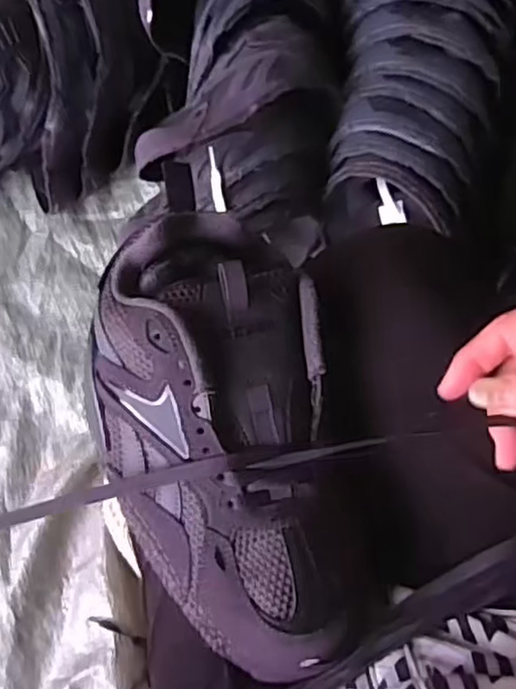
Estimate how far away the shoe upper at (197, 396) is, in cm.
34.4
